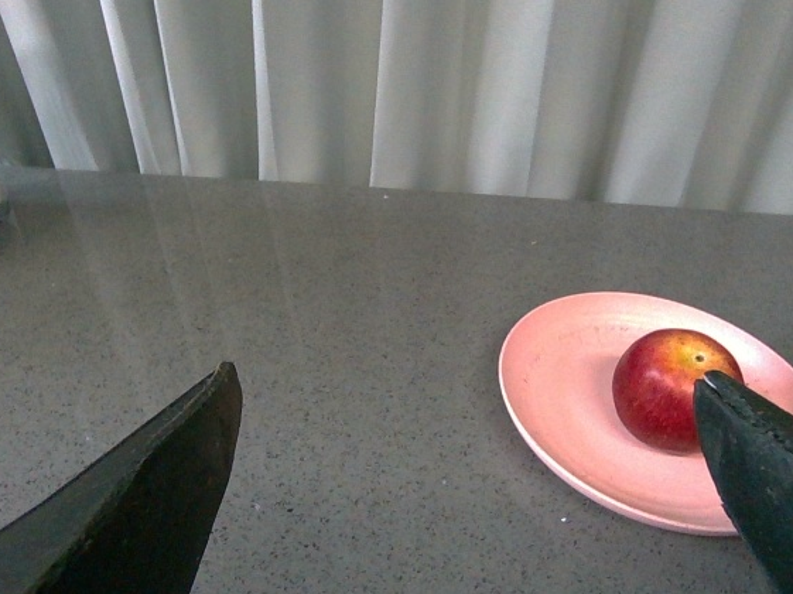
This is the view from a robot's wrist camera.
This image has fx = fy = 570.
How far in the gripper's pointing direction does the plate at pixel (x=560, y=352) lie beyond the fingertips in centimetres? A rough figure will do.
around 29 cm
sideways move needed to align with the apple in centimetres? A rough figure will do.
15 cm to the right
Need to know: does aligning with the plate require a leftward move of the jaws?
no
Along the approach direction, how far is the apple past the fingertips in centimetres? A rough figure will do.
around 20 cm
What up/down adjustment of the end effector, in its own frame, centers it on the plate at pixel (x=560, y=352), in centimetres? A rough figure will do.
22 cm down
